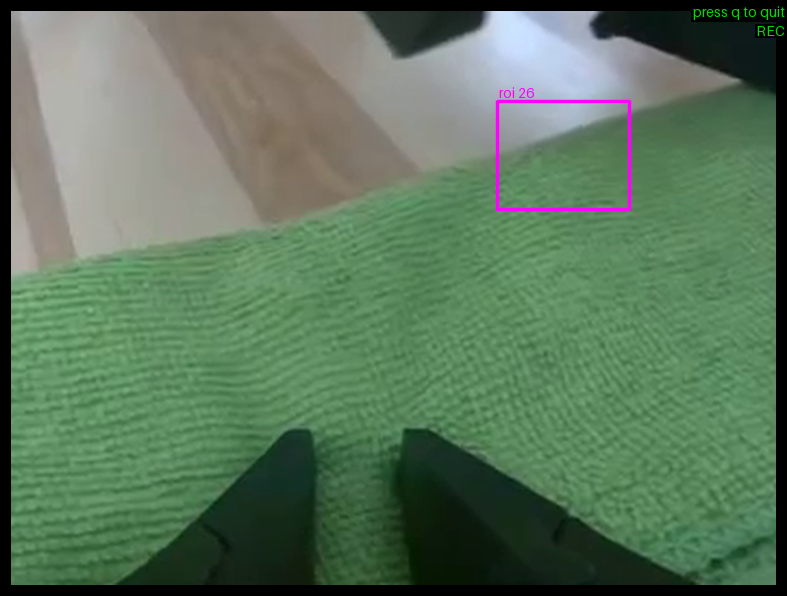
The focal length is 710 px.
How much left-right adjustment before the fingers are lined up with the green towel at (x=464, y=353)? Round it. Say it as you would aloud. Right by two centimetres.
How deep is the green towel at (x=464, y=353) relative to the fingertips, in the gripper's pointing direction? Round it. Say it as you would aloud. One centimetre.
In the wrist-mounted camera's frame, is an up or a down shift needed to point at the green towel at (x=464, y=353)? Up.
